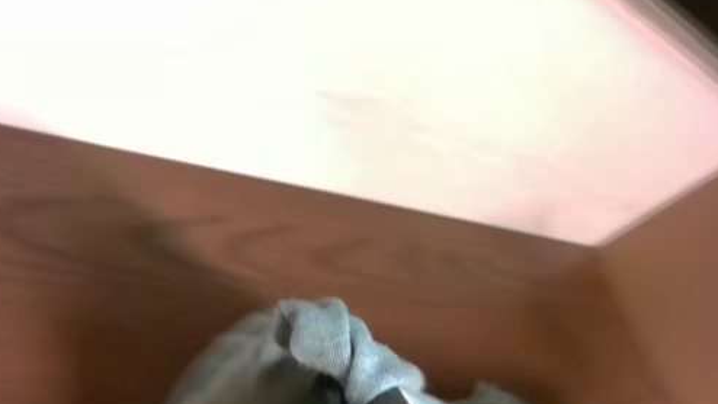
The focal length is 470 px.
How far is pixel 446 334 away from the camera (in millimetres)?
587

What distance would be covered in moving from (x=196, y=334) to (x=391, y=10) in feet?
1.113

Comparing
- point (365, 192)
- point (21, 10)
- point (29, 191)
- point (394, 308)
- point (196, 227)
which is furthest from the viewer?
point (365, 192)

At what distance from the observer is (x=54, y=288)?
0.369 m

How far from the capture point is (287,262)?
1.688ft

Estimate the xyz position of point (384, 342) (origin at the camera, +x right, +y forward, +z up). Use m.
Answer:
(0.029, 0.525, -0.158)

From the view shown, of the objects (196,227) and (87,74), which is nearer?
(87,74)

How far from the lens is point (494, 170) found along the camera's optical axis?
0.677 m

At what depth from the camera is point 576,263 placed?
90.2 cm

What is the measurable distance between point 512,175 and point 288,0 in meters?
0.431

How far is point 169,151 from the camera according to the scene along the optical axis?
49.8cm

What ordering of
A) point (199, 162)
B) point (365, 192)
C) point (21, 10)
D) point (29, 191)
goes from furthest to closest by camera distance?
point (365, 192), point (199, 162), point (29, 191), point (21, 10)

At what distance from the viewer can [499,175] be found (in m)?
0.690

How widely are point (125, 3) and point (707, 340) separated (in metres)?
0.965

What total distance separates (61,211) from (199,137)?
14.7cm

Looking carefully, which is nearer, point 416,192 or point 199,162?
point 199,162

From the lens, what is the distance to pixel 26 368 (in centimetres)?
32.7

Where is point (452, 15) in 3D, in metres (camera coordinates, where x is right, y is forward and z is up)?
(0.089, 0.454, 0.176)

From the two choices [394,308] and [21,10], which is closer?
[21,10]

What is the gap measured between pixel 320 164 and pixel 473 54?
21.3cm

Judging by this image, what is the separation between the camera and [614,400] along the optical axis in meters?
0.711

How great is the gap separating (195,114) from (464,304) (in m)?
0.419

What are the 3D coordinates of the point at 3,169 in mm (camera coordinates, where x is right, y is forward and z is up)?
(-306, 401, 28)
